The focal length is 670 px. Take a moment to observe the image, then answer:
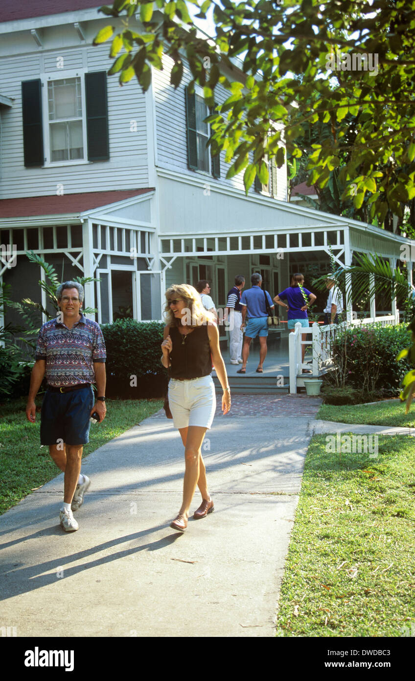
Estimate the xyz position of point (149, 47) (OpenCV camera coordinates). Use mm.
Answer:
(-278, -1406, 3203)

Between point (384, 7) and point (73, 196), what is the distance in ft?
41.5

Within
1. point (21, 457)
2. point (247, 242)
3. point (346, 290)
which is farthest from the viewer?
point (247, 242)

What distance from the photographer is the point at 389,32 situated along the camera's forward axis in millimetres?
4324

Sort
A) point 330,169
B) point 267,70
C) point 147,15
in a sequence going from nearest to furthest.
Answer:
point 147,15 < point 267,70 < point 330,169

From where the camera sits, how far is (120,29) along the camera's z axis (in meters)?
14.4

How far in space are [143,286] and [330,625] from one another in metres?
12.3

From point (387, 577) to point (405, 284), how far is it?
4.85m

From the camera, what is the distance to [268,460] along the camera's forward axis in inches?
290

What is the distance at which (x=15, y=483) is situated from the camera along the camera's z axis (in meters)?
6.71

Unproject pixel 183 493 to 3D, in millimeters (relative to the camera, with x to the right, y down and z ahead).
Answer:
(-185, 1191, 5195)

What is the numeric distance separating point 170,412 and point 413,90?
300 centimetres

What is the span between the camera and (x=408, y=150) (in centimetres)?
432

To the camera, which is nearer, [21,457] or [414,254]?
[21,457]

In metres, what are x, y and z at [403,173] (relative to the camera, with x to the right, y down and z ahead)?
(1.36, -1.16, 4.64)

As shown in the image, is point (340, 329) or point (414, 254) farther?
point (414, 254)

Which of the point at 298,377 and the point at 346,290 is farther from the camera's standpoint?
the point at 298,377

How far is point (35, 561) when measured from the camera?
4738mm

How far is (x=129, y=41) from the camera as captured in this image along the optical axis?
3.11 meters

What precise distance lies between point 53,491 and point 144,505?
1110 millimetres

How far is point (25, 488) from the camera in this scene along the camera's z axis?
21.6 feet

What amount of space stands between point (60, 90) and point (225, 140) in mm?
13003

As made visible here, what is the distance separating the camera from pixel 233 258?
68.2 feet
